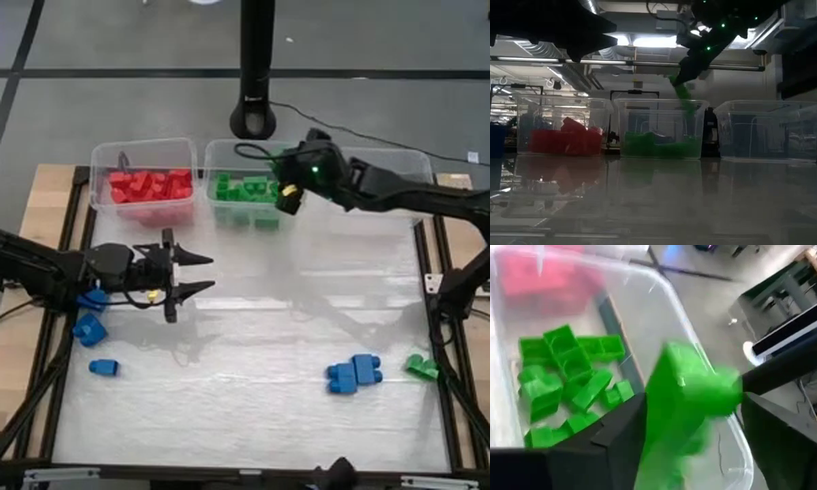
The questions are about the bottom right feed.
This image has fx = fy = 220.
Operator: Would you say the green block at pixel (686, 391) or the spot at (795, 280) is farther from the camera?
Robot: spot at (795, 280)
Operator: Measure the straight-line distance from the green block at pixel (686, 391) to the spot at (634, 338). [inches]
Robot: 10.2
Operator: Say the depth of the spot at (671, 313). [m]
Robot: 0.267
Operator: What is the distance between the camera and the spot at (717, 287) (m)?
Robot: 2.509
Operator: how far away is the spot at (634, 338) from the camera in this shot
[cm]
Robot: 34.3
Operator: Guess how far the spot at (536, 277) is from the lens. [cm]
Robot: 21.5
